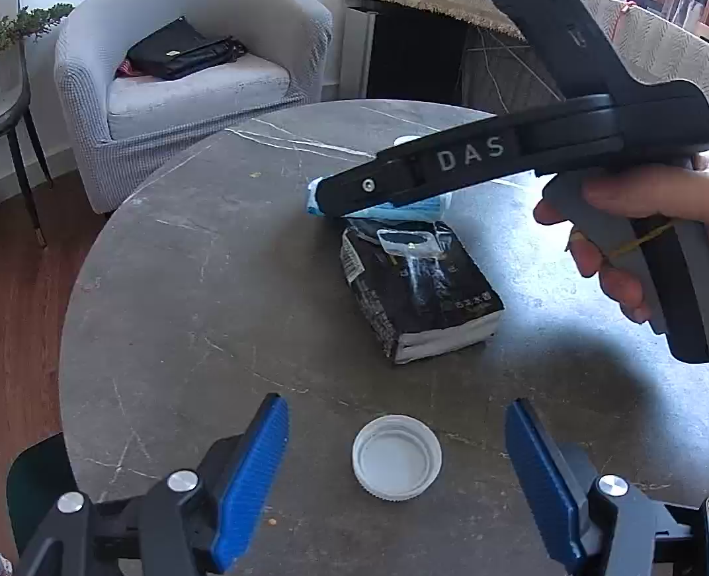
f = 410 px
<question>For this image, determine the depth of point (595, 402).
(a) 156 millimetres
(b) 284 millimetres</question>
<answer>(a)</answer>
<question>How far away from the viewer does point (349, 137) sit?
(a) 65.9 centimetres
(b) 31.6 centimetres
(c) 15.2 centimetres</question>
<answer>(b)</answer>
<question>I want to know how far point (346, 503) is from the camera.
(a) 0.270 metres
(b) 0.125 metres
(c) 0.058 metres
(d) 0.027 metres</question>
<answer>(b)</answer>
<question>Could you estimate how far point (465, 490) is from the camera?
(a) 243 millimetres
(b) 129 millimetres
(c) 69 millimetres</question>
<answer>(b)</answer>
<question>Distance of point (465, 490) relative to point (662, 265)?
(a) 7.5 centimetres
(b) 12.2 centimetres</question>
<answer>(b)</answer>
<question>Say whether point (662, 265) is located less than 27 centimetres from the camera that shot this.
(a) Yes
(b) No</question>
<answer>(a)</answer>
